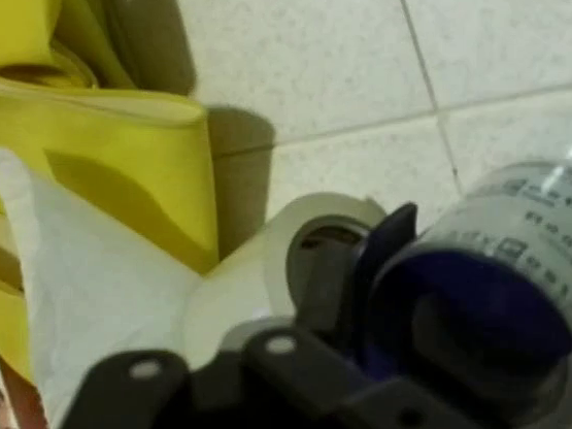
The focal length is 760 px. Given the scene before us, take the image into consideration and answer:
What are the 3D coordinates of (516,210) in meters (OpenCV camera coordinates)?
(0.049, -0.001, 0.154)

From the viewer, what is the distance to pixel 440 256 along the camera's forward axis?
0.479 feet

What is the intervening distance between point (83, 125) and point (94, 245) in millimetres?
37

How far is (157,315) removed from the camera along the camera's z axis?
0.23m

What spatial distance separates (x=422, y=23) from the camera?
190 mm

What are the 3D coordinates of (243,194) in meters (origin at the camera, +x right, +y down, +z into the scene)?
(-0.013, -0.007, 0.257)

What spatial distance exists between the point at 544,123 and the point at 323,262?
0.240ft

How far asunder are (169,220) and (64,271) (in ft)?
0.13

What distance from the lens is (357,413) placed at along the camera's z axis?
0.303ft

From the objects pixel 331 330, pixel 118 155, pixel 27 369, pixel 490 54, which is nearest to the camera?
pixel 331 330

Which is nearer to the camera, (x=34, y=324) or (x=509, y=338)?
(x=509, y=338)

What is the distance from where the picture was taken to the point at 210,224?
0.796 ft

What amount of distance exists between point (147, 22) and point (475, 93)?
0.380 ft

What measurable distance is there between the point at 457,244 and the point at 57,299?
11.7 centimetres

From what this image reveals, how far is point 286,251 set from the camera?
0.657 feet

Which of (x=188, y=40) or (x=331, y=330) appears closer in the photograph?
(x=331, y=330)

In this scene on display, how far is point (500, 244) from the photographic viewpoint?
0.14 m

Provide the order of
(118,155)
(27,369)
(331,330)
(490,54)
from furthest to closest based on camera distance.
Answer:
(27,369), (118,155), (490,54), (331,330)

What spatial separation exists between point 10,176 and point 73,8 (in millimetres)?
53

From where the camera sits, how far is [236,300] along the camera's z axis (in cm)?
20.0

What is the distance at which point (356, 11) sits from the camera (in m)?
0.20

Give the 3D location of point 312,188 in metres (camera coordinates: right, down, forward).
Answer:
(0.009, -0.008, 0.237)

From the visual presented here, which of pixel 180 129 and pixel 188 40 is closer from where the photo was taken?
pixel 180 129
